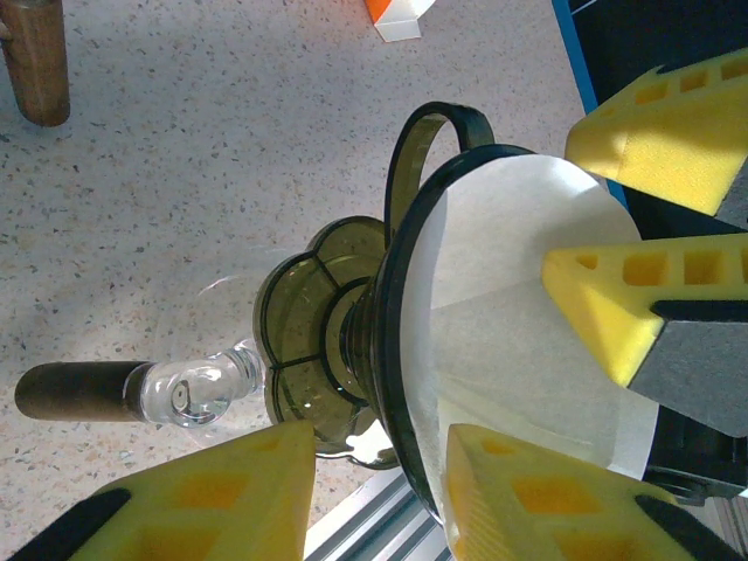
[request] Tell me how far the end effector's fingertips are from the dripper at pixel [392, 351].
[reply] 21mm
